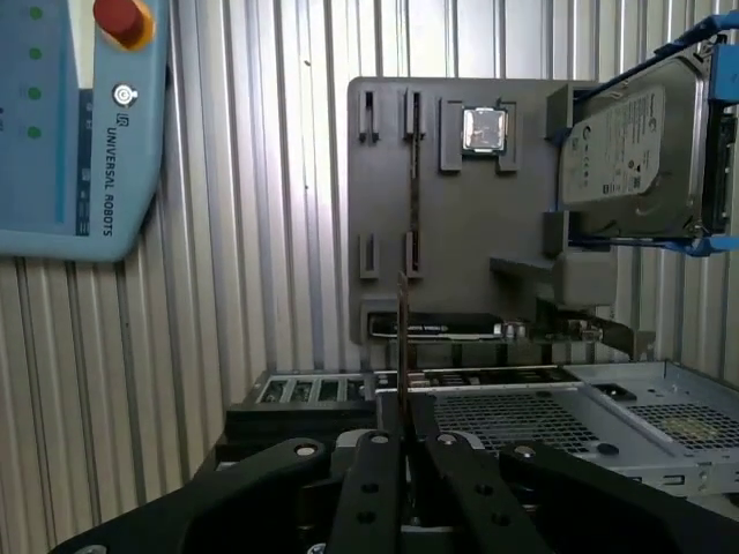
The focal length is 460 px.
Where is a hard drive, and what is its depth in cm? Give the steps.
Pixel: (642, 156)
Endpoints: (646, 69), (646, 237)
Apparent span = 237 − 69 = 168 px
True span ≈ 9.6 cm
Depth = focal length × true span / apparent span = 460 × 9.6 / 168 = 26.3 cm
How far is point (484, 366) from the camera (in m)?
0.392
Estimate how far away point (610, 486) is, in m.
0.091
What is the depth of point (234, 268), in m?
0.371
